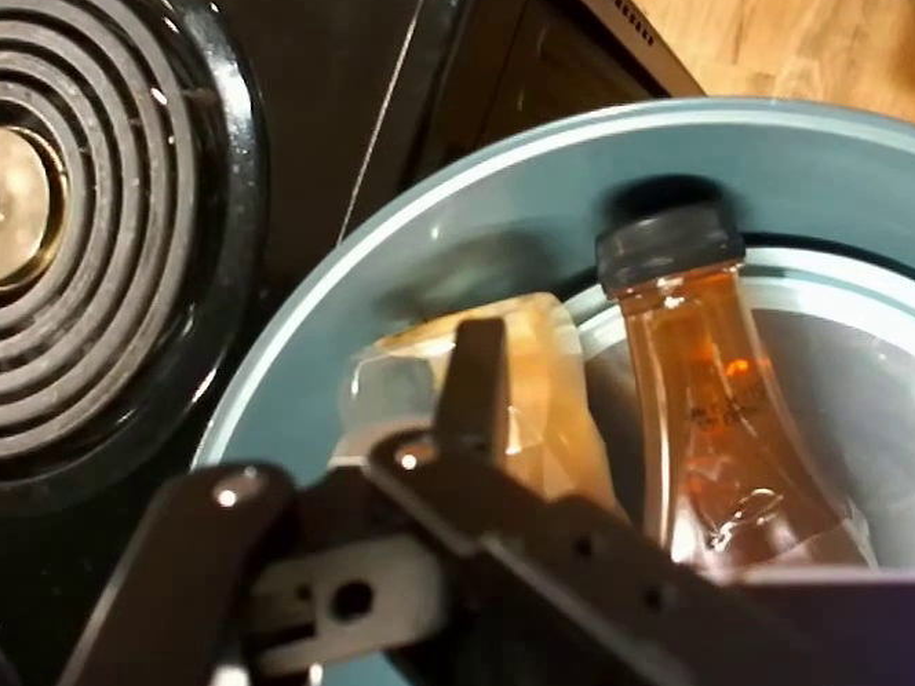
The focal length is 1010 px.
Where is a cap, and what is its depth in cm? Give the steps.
Pixel: (669, 250)
Opposite edges: (597, 266), (735, 227)
Apparent span = sqrt((735 - 597)^2 + (266 - 227)^2) = 143 px
True span: about 3.9 cm
Depth = focal length * true span / apparent span = 1010 * 3.9 / 143 = 27.5 cm
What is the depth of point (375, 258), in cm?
26.6
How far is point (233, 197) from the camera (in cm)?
36.0
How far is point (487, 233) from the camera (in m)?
0.28
